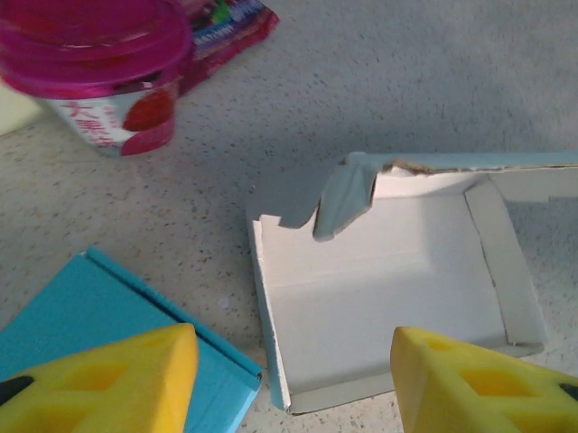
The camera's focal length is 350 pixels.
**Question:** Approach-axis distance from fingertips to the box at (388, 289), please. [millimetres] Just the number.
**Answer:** 147

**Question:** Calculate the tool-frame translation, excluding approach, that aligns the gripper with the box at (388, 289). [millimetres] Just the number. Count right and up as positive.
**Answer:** 72, -98

